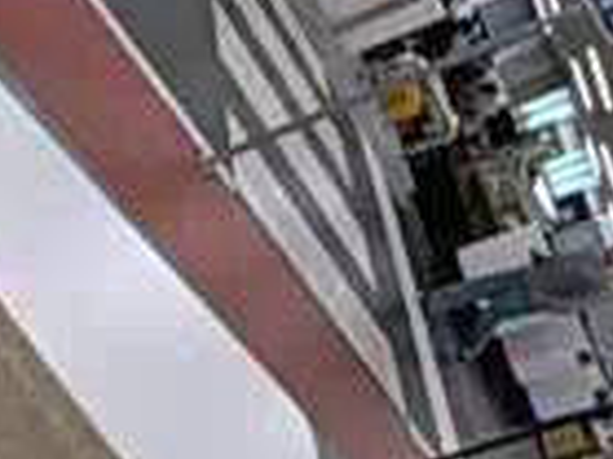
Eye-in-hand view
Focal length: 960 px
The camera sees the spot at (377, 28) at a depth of 8.09 m.
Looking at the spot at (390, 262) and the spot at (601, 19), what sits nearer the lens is the spot at (601, 19).
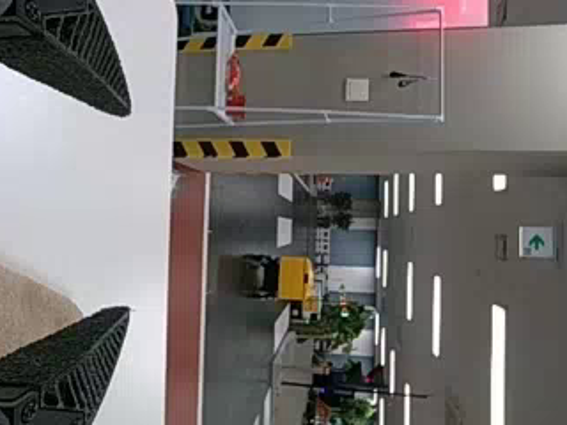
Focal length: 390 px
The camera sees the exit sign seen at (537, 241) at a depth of 2.84 m.
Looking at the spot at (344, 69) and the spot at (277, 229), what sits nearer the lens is the spot at (344, 69).
